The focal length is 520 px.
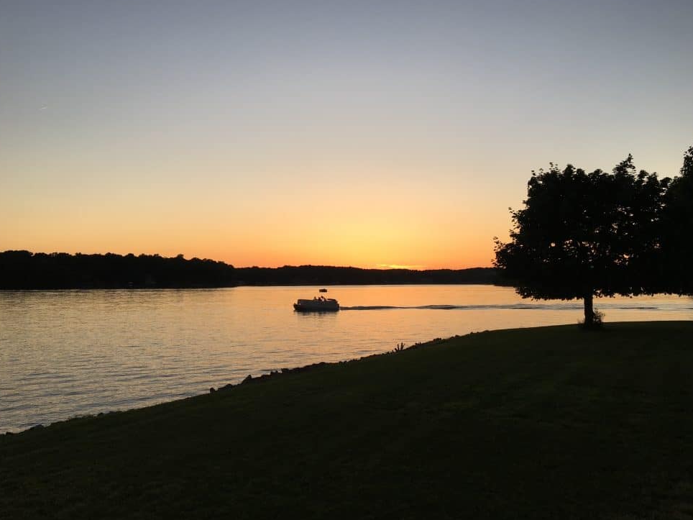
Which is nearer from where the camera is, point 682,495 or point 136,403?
point 682,495

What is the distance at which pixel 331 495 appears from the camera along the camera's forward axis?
10.0 meters

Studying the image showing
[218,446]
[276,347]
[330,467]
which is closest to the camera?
[330,467]

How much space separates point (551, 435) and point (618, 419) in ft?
8.85

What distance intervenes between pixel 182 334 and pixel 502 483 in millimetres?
68673

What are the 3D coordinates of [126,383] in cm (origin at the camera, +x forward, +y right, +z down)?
(3815, -1625, 914)

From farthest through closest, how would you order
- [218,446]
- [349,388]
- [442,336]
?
[442,336]
[349,388]
[218,446]

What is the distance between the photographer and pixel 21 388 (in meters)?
35.8

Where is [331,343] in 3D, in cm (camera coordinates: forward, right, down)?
(6641, -198, 1074)

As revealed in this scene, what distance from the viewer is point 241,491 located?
10396mm

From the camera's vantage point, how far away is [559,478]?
10552 mm

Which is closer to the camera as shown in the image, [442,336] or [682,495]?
[682,495]

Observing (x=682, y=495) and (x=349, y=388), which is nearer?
(x=682, y=495)

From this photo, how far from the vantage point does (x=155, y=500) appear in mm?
10209

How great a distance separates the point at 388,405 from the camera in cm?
1778

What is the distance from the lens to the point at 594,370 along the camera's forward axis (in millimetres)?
22483

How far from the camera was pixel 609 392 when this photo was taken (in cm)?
1820

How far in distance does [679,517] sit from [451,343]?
31233 mm

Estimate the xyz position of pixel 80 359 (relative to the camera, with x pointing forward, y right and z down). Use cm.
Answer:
(5012, -2581, 964)

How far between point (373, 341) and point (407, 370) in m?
44.1

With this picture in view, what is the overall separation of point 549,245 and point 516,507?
119 feet

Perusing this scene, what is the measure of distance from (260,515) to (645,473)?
7.84 meters

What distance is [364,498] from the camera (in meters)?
9.89
